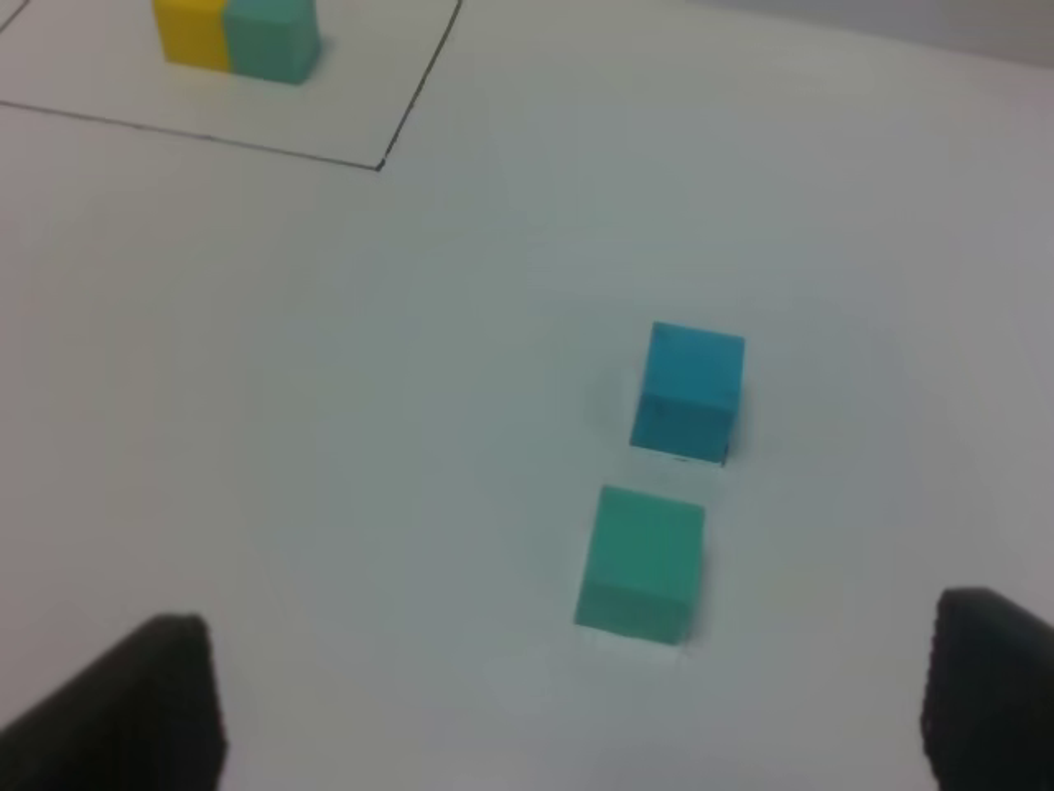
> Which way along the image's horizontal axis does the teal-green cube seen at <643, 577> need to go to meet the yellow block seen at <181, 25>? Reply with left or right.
left
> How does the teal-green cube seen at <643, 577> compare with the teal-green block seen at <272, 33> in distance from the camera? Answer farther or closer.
closer
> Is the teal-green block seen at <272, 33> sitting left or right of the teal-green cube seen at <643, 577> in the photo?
left
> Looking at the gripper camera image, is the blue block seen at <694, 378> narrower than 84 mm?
yes
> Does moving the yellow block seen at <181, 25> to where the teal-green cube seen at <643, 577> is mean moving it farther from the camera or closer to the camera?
closer
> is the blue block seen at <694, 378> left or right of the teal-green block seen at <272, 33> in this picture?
right
